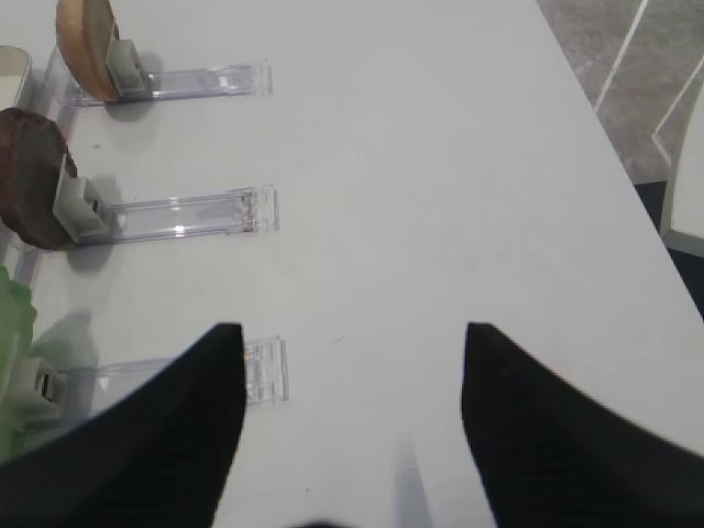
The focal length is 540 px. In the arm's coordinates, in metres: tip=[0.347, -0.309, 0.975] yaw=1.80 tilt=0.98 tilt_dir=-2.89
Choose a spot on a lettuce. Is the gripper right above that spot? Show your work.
Lettuce: pixel (13, 329)
Where the gripper would land: (362, 505)
Error right in the picture ≈ -0.185 m
Error up in the picture ≈ 0.079 m
Picture right, in the arm's axes = (cos(yaw), sin(yaw)) = (cos(1.80), sin(1.80)) = (-0.227, 0.974)
Picture up, in the arm's axes = (-sin(yaw), cos(yaw)) = (-0.974, -0.227)
Move = error right * picture right + error up * picture up = -0.185 * (-0.227, 0.974) + 0.079 * (-0.974, -0.227) = (-0.035, -0.198) m
New position = tip + move = (0.347, -0.309) + (-0.035, -0.198) = (0.312, -0.507) m
Length of the move = sqrt((-0.035)^2 + (-0.198)^2) = 0.201 m
Lined up (within 0.02 m)? 0.201 >= 0.02, so no
